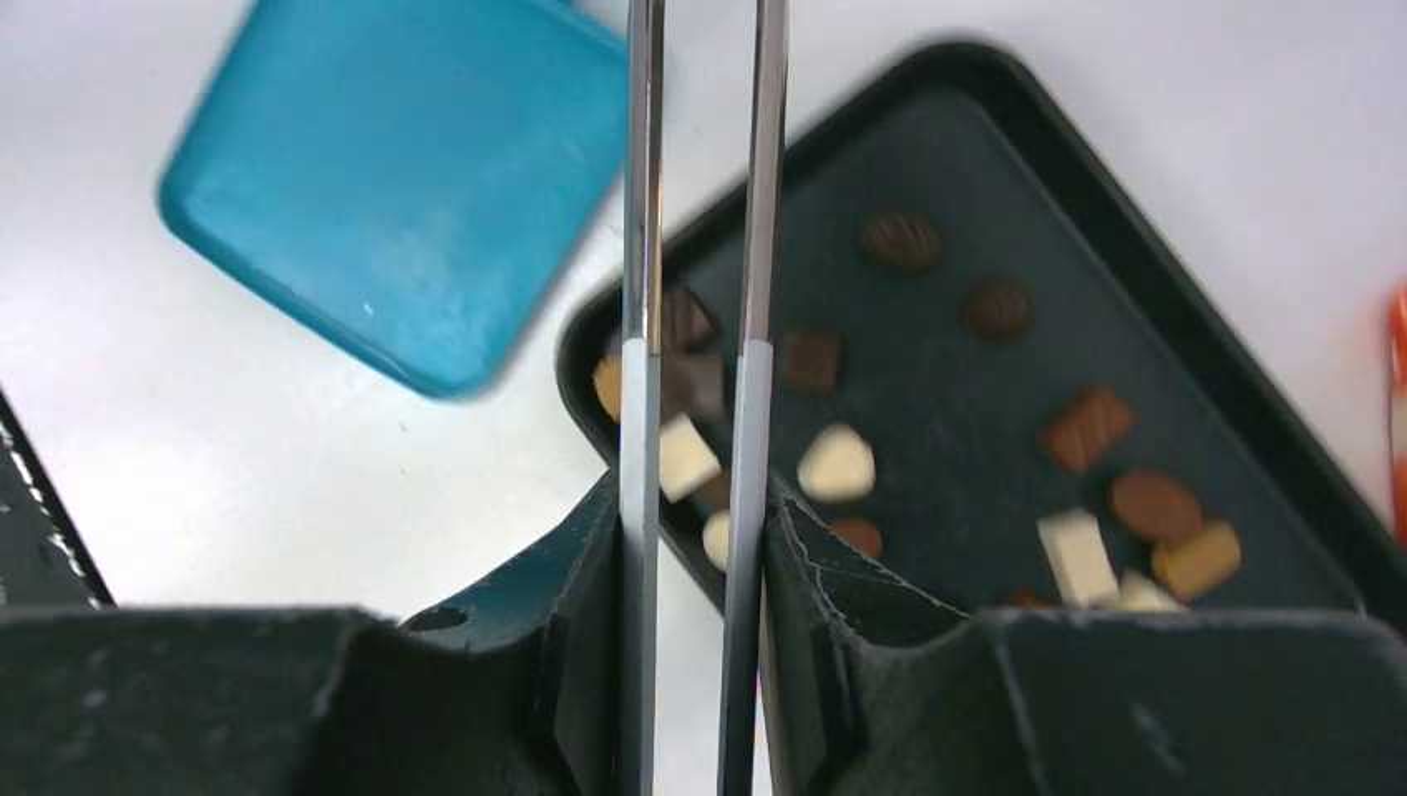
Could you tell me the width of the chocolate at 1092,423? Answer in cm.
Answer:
About 2.4 centimetres.
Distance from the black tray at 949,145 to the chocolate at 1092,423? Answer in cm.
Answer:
About 13.7 centimetres.
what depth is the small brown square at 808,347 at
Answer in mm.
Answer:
About 310 millimetres.
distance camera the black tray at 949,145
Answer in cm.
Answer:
About 31.9 centimetres.
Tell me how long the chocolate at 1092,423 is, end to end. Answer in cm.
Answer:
About 3.6 centimetres.
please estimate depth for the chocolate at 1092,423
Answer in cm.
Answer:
About 30.3 centimetres.
